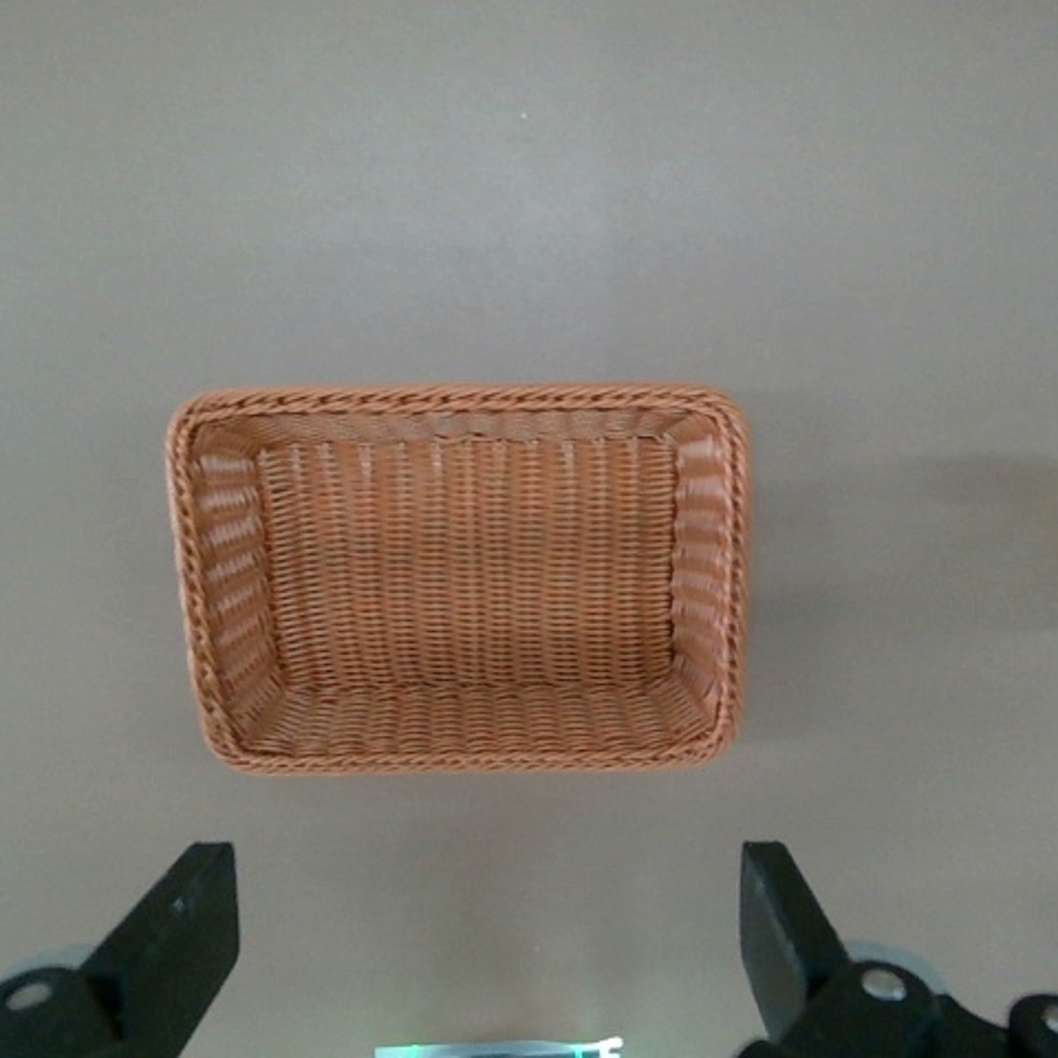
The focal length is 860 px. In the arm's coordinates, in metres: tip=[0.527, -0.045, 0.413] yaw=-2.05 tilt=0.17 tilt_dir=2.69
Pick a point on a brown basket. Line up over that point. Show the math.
Brown basket: pixel (457, 578)
Going straight down, the gripper lands at: (525, 475)
Error right in the image ≈ -0.048 m
Error up in the image ≈ -0.070 m
Image right, in the arm's axes = (cos(yaw), sin(yaw)) = (cos(-2.05), sin(-2.05)) = (-0.461, -0.887)
Image up, in the arm's axes = (-sin(yaw), cos(yaw)) = (0.887, -0.461)
Move = error right × image right + error up × image up = -0.048 × (-0.461, -0.887) + (-0.070) × (0.887, -0.461) = (-0.040, 0.075) m
New position = tip + move = (0.527, -0.045) + (-0.040, 0.075) = (0.487, 0.030) m
Length of the move = √((-0.040)² + 0.075²) = 0.085 m
Already lined up (within 0.02 m)? 0.085 ≥ 0.02, so no
